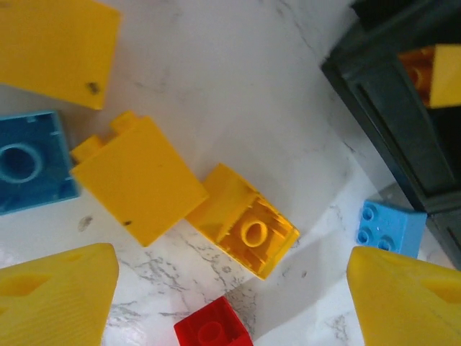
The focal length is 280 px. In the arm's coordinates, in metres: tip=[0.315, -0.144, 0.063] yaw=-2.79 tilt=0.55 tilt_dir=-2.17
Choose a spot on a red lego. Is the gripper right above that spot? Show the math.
Red lego: pixel (212, 332)
Going straight down, the gripper lands at: (198, 223)
Error right in the image: about 0.007 m
Error up in the image: about -0.060 m
Image right, in the arm's axes = (cos(yaw), sin(yaw)) = (cos(-2.79), sin(-2.79)) = (-0.939, -0.344)
Image up, in the arm's axes = (-sin(yaw), cos(yaw)) = (0.344, -0.939)
Move = error right * image right + error up * image up = 0.007 * (-0.939, -0.344) + (-0.060) * (0.344, -0.939) = (-0.027, 0.054) m
Target = tip + move = (0.315, -0.144) + (-0.027, 0.054) = (0.288, -0.090) m
Length of the move = sqrt((-0.027)^2 + 0.054^2) = 0.060 m
Lined up (within 0.02 m)? 0.060 >= 0.02, so no
